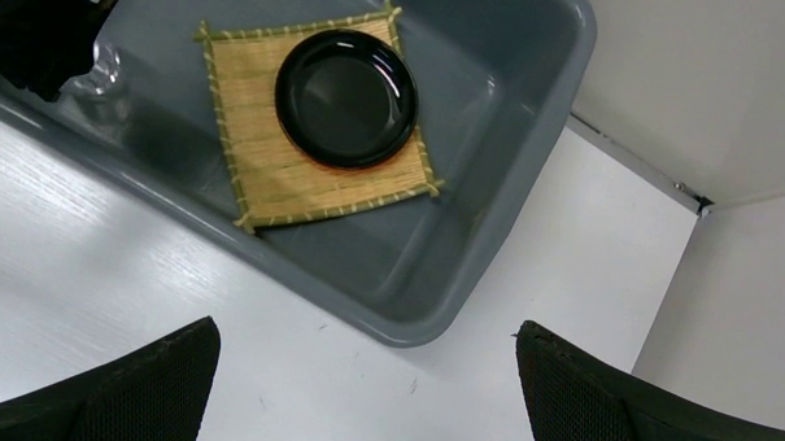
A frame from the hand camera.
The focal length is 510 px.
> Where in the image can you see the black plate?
(347, 97)
